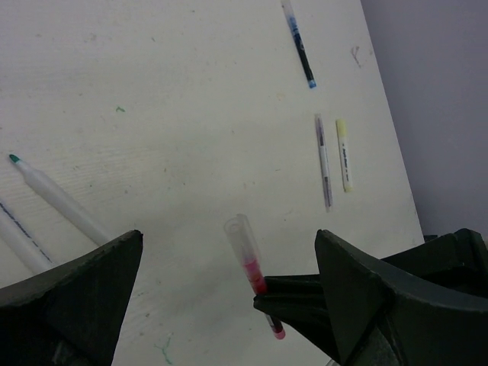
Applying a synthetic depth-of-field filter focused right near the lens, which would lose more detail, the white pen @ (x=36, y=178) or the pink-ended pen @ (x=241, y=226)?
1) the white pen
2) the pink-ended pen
2) the pink-ended pen
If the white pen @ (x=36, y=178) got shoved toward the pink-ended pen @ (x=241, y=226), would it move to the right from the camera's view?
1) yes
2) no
1) yes
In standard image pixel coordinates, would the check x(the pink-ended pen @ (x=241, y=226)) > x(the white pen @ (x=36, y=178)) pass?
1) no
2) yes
2) yes
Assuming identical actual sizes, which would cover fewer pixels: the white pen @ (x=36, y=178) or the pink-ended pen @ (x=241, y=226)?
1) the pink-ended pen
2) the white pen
1) the pink-ended pen
